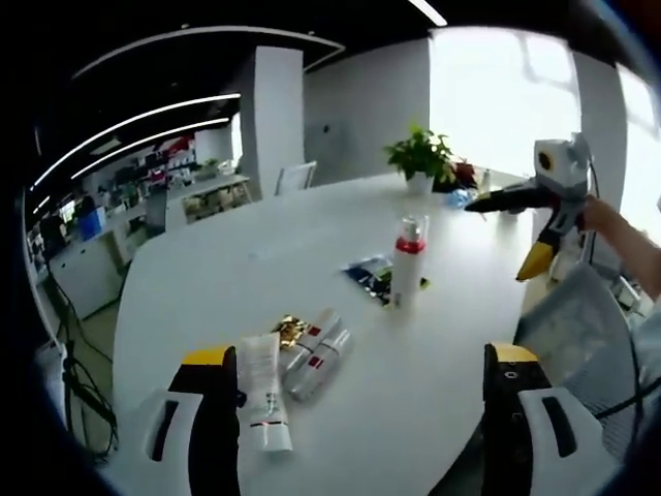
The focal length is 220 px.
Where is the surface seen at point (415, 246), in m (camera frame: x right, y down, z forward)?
(0.088, -0.011, 0.295)

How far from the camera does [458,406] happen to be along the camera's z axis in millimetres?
199

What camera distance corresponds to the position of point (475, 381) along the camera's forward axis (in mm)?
225

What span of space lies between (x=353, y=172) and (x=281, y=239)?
253.9 cm

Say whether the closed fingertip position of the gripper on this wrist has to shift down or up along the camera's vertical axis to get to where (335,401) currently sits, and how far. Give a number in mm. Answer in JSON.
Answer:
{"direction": "down", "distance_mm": 128}

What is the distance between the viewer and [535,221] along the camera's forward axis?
0.799m

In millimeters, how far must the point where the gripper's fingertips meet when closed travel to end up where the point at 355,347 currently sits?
193

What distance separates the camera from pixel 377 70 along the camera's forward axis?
2007 mm

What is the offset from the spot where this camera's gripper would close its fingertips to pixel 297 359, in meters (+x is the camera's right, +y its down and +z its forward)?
(-0.066, 0.083, 0.128)

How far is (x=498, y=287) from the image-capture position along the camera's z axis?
39.5 centimetres

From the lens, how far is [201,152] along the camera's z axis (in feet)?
13.447

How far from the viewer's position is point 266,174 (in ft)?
8.140

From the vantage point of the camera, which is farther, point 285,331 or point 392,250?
point 392,250

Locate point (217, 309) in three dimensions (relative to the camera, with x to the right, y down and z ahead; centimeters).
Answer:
(-26.3, 10.8, 36.1)

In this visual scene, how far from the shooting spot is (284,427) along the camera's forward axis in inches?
6.71

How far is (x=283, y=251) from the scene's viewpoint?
0.562m

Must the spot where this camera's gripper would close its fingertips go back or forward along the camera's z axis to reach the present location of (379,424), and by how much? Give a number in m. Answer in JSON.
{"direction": "forward", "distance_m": 0.069}

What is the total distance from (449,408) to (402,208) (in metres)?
0.774

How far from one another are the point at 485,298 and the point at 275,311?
15.86 inches

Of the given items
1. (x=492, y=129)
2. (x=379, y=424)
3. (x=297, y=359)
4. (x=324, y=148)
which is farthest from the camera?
(x=324, y=148)

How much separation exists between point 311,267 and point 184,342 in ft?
1.052

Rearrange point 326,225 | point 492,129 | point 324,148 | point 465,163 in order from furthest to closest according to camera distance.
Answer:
point 324,148 > point 492,129 > point 465,163 > point 326,225

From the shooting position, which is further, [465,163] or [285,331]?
[465,163]

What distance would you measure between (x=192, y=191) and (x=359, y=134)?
216.2cm

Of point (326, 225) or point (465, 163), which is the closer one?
point (326, 225)

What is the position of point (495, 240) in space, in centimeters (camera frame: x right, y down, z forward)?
(46.4, -4.6, 60.0)

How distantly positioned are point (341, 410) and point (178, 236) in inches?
36.02
